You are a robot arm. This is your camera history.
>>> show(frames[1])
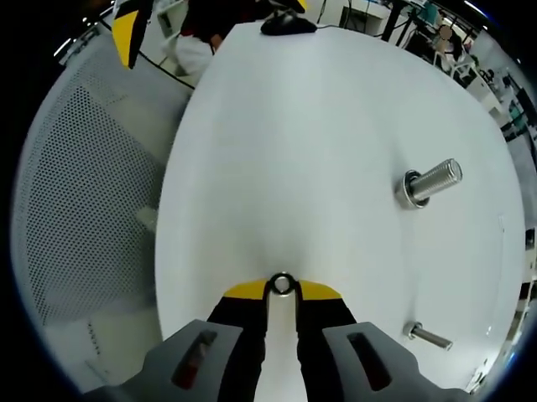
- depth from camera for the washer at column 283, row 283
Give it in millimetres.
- 117 millimeters
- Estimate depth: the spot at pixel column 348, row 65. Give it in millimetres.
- 178 millimeters
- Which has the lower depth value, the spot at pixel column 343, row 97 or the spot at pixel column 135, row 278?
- the spot at pixel column 135, row 278
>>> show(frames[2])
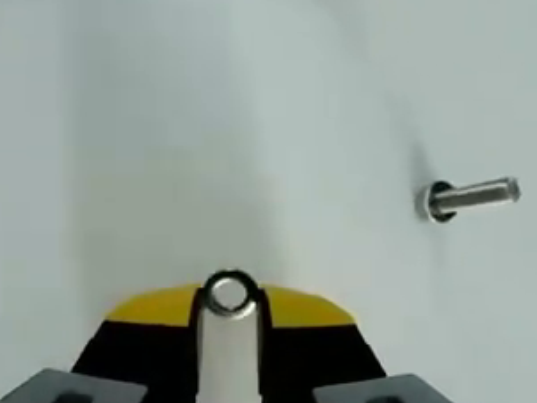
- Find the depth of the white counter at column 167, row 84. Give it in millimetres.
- 155 millimeters
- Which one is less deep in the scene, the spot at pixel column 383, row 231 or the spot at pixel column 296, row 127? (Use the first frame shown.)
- the spot at pixel column 383, row 231
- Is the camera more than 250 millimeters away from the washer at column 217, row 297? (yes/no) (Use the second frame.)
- no
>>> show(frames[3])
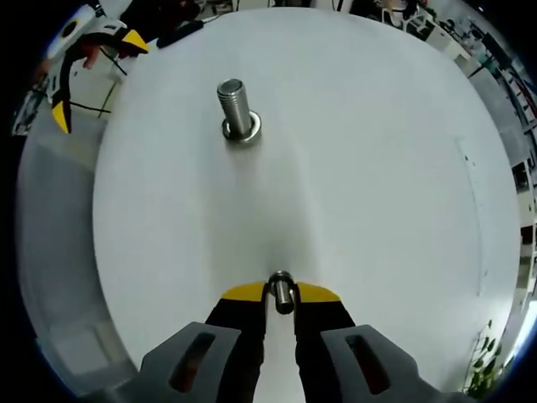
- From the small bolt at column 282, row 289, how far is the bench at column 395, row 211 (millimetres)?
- 130 millimeters
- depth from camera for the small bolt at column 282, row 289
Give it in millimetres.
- 108 millimeters
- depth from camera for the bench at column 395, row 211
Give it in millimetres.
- 145 millimeters
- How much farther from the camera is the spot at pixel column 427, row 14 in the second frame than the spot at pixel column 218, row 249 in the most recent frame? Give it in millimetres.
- 27 millimeters
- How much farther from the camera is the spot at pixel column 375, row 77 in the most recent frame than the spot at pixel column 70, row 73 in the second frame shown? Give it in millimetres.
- 31 millimeters
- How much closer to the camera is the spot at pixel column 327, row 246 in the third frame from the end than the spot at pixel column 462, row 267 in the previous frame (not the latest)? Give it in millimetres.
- 40 millimeters
